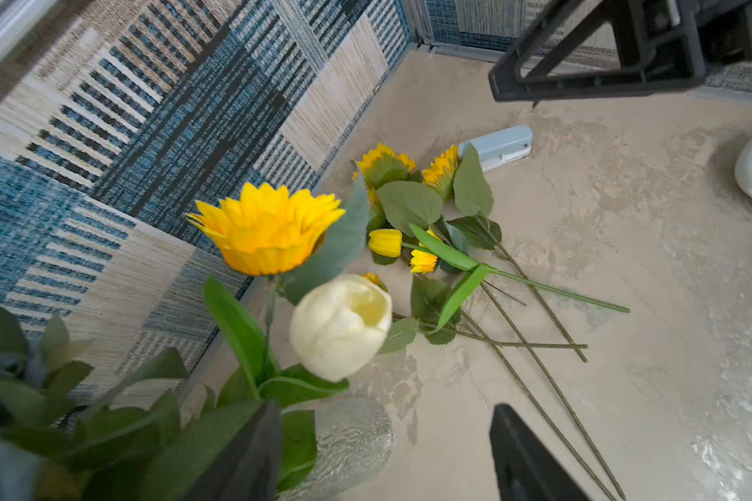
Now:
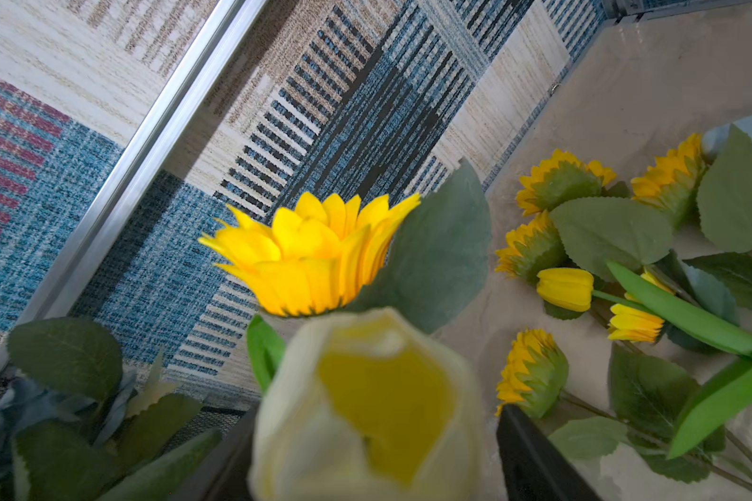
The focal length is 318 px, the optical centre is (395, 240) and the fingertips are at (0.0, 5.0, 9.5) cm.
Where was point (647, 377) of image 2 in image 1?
[429, 292]
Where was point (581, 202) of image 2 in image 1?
[395, 184]
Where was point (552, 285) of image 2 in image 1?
[378, 240]
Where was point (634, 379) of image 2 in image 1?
[423, 295]
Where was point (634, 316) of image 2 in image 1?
[423, 256]
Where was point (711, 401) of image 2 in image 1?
[454, 296]
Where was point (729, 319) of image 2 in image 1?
[464, 252]
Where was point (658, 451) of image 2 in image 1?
[433, 331]
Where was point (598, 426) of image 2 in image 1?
[406, 325]
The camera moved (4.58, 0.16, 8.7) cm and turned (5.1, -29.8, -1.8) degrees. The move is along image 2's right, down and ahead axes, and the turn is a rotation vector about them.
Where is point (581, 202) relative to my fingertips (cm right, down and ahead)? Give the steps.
Same point in image 1: (395, 184)
Lens distortion: small
Corrected for the turn = (395, 184) rotated by (-5.1, 29.8, 1.8) degrees = (578, 210)
Parallax in y = 210 − 202 = 8 px, too small to triangulate
Depth ≈ 28.3 cm
Right of the camera ≈ 16.7 cm
Down from the camera ≈ -3.2 cm
Offset = (right, down, depth) − fingertips = (16.7, -3.2, 28.3) − (0.0, 5.0, 9.5) = (16.7, -8.2, 18.8) cm
Is that point where the fingertips would close? no
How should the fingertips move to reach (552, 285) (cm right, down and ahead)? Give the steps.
Same point in image 1: (378, 240)
Lens distortion: small, but non-square pixels can throw off triangulation
Depth ≈ 27.9 cm
Right of the camera ≈ 13.8 cm
Down from the camera ≈ 3.7 cm
Offset = (right, down, depth) − fingertips = (13.8, 3.7, 27.9) − (0.0, 5.0, 9.5) = (13.8, -1.3, 18.4) cm
Is that point where the fingertips would close? no
